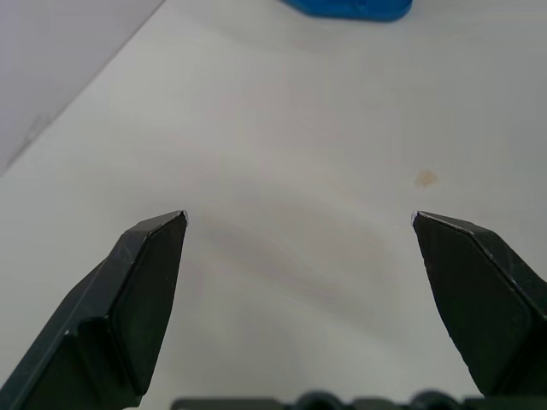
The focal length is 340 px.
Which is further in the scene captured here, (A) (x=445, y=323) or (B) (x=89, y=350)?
(A) (x=445, y=323)

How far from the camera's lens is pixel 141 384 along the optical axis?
6.8cm

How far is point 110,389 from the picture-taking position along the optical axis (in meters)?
0.062

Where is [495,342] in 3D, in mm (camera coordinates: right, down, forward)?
(44, 27, 67)

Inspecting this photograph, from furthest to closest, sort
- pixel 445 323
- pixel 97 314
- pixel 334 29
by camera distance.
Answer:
pixel 334 29 → pixel 445 323 → pixel 97 314

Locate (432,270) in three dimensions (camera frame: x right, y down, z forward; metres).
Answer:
(0.043, 0.017, 0.091)

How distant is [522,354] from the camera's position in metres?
0.061

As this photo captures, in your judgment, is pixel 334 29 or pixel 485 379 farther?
pixel 334 29

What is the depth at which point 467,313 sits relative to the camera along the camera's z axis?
0.075 m

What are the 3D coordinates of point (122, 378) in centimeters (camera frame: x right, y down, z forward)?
(-2.9, 3.4, 6.5)

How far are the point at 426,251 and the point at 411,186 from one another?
0.231ft

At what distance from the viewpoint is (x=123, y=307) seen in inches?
2.41

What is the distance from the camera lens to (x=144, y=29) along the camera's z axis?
257 mm

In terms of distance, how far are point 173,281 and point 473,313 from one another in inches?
2.81

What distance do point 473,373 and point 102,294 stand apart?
0.079m

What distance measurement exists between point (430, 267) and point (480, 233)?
0.020 metres

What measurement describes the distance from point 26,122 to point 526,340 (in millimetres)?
299

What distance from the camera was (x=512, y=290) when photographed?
62mm

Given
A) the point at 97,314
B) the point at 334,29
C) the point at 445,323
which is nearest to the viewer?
the point at 97,314

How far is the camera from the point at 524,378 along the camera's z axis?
0.203 feet

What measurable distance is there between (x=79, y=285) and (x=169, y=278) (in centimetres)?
2.4

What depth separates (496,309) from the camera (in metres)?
0.066
